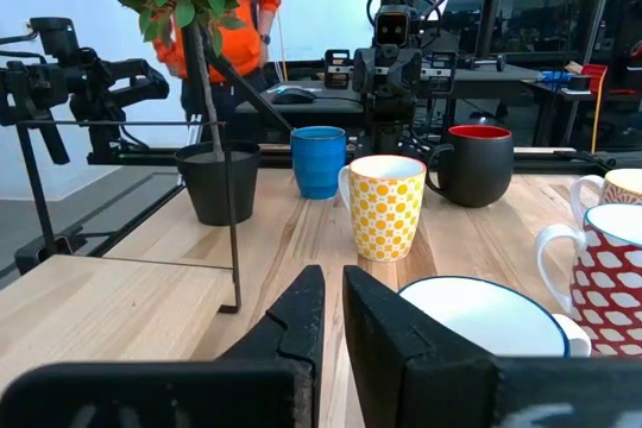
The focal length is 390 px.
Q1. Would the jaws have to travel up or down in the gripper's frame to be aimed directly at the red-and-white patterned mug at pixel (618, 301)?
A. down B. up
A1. A

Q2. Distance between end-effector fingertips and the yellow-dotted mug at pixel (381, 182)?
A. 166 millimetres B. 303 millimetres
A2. B

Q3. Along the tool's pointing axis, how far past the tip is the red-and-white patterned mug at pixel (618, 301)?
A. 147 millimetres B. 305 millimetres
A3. A

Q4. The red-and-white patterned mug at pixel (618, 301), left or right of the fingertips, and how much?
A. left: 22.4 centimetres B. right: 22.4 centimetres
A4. B

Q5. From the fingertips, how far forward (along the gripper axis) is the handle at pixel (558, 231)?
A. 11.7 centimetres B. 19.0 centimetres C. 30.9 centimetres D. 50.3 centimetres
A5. B

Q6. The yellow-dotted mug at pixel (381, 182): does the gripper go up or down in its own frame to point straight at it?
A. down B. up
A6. A

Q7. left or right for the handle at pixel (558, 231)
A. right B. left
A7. A

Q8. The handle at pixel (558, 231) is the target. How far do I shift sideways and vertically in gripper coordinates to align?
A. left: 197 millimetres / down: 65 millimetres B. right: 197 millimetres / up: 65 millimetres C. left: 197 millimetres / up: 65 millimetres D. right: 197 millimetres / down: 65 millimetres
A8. D

